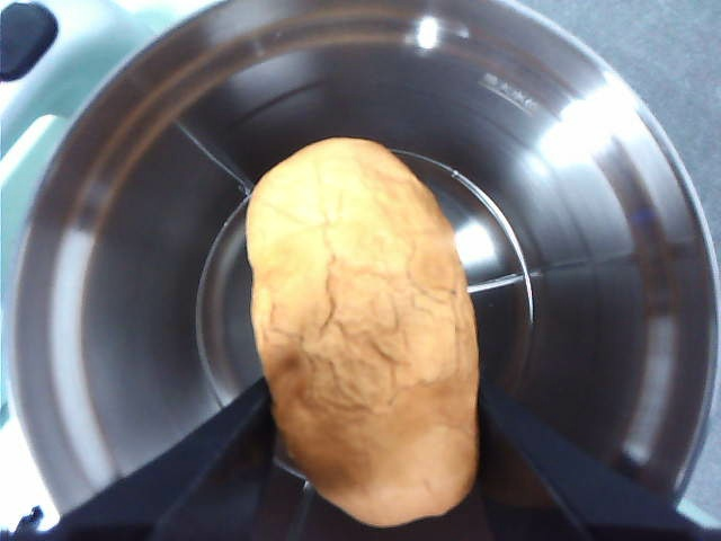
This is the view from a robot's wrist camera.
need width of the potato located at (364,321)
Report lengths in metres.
The real-world width of the potato located at (364,321) is close to 0.043 m.
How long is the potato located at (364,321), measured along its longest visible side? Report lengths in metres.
The estimate for the length of the potato located at (364,321) is 0.079 m.
